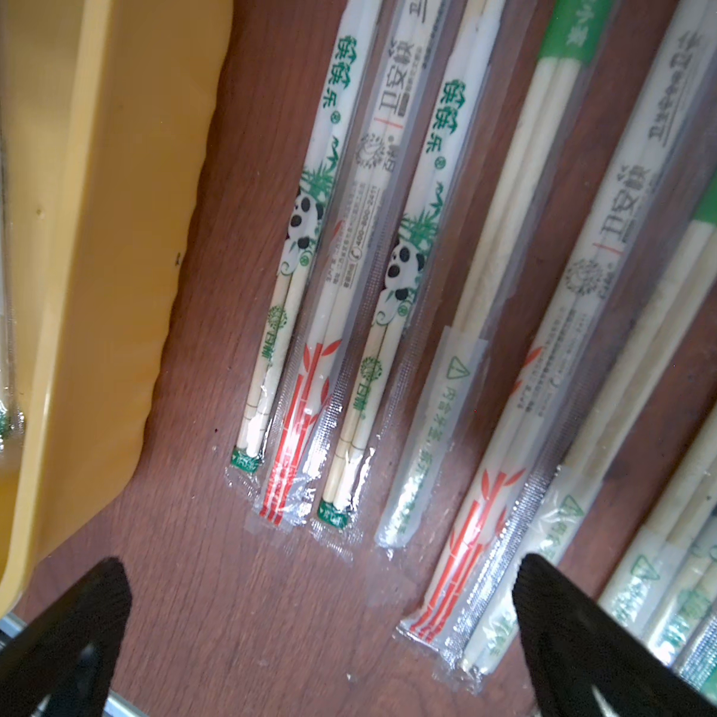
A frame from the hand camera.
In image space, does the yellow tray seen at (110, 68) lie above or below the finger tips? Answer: above
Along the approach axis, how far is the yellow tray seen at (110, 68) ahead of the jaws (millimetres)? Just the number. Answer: 36
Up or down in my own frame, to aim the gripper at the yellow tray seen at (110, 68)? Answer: up
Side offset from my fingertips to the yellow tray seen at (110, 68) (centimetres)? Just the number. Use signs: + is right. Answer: -4.6
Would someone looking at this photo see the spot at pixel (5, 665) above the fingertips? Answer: no
